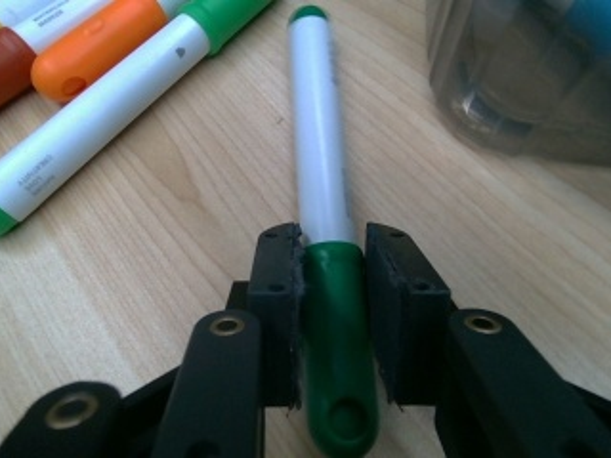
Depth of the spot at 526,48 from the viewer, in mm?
100 millimetres

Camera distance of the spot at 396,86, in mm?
143 millimetres

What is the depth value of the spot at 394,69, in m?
0.147 metres

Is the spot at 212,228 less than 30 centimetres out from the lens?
yes

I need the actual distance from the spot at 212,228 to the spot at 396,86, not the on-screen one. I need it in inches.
3.1 inches

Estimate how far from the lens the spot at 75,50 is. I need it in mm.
126 millimetres

